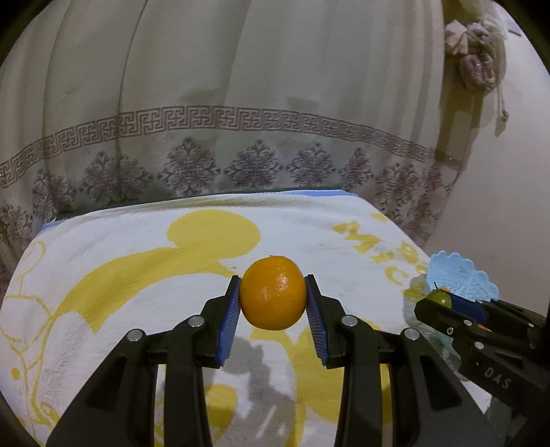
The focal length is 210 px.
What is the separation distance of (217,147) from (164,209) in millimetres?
174

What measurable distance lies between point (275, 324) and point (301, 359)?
0.131m

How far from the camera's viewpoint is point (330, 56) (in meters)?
0.360

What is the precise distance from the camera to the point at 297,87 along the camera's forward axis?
39.3 centimetres

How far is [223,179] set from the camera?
47.2cm

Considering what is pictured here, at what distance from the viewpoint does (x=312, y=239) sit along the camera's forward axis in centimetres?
35.0

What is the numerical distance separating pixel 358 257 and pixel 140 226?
37.2 centimetres

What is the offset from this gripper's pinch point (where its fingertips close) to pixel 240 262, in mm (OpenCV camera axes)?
(-44, 16, 162)

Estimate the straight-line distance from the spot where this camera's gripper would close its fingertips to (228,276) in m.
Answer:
0.152

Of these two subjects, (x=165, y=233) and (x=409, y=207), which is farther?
(x=409, y=207)

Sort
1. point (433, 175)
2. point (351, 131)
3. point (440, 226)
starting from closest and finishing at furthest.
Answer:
point (351, 131), point (433, 175), point (440, 226)

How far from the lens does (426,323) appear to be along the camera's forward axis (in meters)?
0.116

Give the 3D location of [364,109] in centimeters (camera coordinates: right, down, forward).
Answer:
(24.9, -31.8, 47.0)

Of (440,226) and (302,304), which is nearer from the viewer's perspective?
(302,304)

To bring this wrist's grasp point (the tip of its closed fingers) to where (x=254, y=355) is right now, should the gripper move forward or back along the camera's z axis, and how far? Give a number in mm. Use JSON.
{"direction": "forward", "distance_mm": 59}

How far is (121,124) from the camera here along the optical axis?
0.285m

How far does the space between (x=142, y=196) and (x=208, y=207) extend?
0.545 feet

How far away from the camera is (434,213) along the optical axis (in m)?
0.822

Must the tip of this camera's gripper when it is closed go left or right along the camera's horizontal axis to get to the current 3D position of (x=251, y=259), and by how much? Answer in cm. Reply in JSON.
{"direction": "left", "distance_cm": 3.0}

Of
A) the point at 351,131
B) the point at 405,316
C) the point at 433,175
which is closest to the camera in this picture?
the point at 405,316

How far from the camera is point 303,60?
35.2cm

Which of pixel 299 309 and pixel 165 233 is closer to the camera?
pixel 299 309

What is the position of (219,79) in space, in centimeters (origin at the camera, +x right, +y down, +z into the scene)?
(-10.3, -28.5, 33.0)

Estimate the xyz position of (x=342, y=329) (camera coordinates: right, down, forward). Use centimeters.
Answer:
(2.8, 4.1, 7.4)

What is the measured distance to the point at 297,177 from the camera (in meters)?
0.552

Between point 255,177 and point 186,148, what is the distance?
0.177 m

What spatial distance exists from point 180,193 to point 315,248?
326mm
